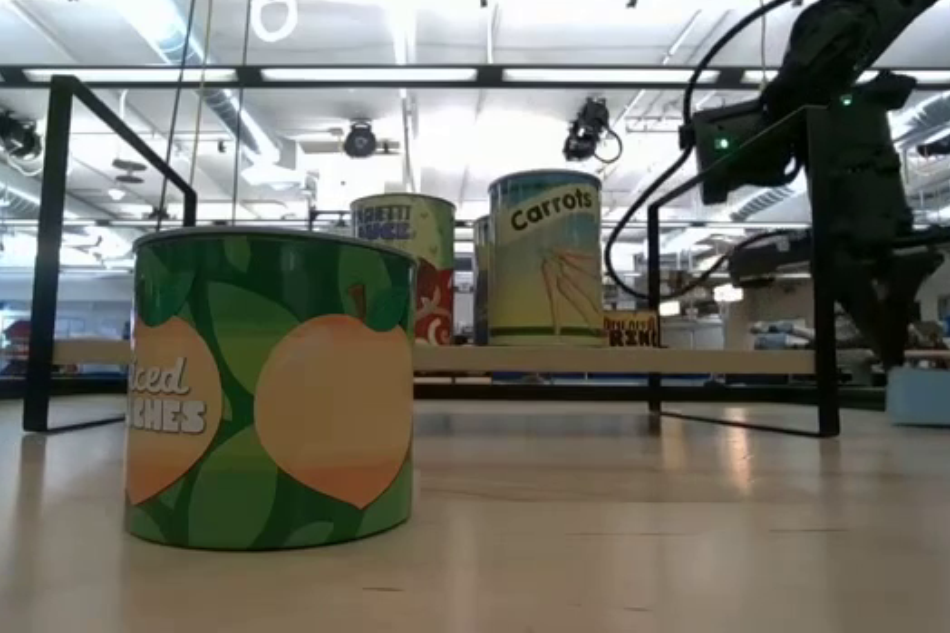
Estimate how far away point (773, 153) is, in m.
0.452
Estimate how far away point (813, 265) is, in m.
0.434
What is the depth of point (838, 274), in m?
0.409
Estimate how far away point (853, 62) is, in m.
0.434
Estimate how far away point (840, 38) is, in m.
0.428
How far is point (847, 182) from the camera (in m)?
0.420
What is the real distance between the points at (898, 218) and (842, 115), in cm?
8.8
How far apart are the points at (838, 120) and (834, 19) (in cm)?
7.2
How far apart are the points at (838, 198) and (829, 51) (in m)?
0.109
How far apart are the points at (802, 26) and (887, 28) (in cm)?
5.3
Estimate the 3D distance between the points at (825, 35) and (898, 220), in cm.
14.4
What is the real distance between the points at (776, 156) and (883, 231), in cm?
9.0
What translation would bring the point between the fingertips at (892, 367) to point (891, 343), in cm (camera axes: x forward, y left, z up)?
-0.5, 0.5, 1.6
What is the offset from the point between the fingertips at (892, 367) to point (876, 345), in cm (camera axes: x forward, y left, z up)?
0.0, 1.1, 1.5
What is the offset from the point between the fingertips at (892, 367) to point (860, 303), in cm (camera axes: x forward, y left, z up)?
0.0, 2.2, 4.3
